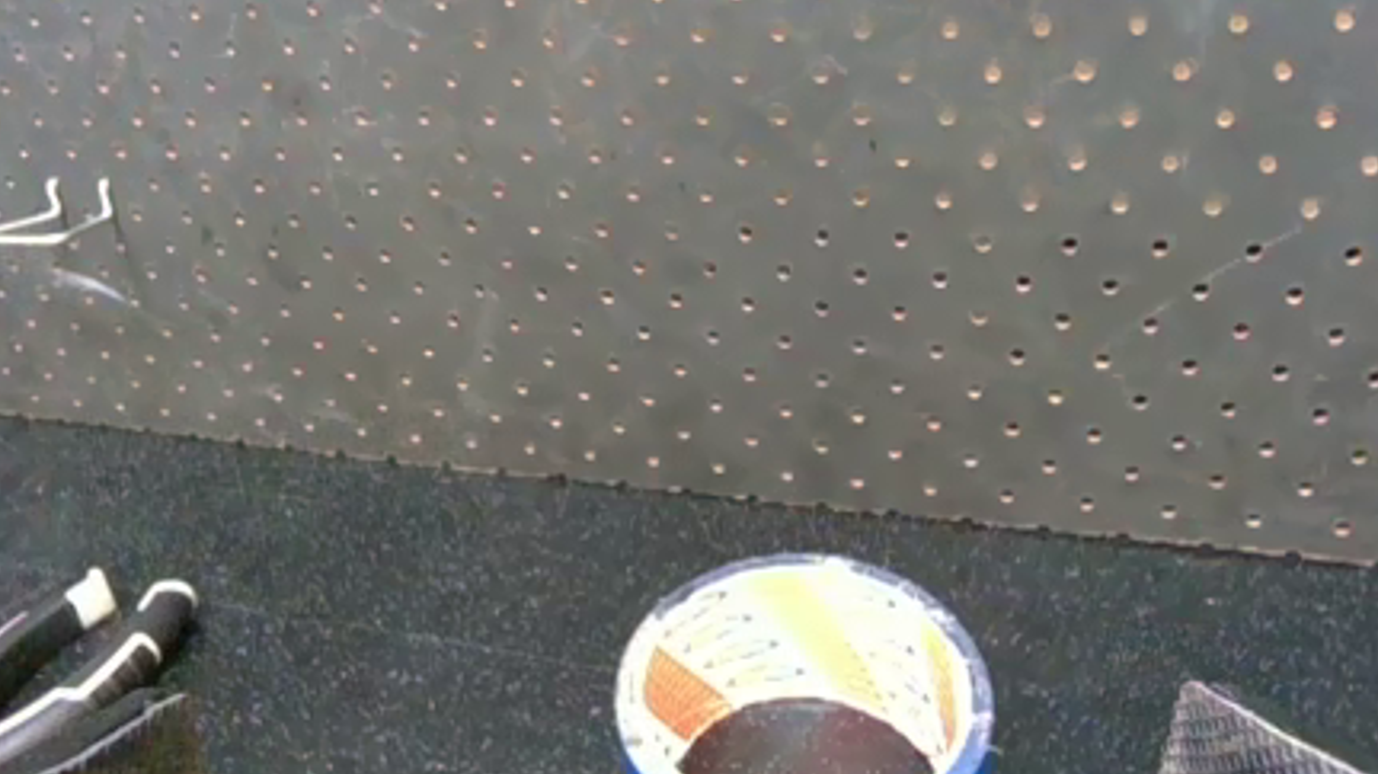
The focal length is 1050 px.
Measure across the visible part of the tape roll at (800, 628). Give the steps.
True size ≈ 8.0 cm
Edges: (625, 751), (986, 751)
Size in the image = 986 − 625 = 361 px
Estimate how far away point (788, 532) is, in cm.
38.0
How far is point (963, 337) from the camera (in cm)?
34.8
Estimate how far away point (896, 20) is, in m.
0.31
